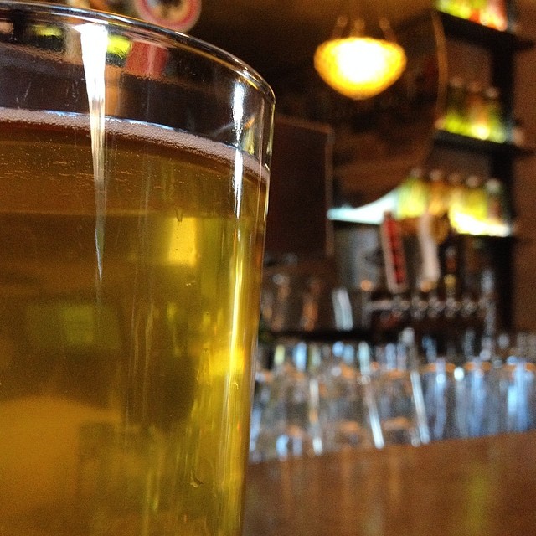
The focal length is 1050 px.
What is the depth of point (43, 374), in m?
2.004
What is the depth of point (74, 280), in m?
2.009
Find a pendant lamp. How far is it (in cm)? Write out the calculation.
Location: (359, 59)
Opposite edges: (314, 58), (405, 62)
Size in pixels = sqrt((405 - 314)^2 + (62 - 58)^2) = 91 px
Actual size ≈ 38.6 cm
Depth = focal length * actual size / size in pixels = 1050 * 38.6 / 91 = 445.4 cm
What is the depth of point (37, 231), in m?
2.008
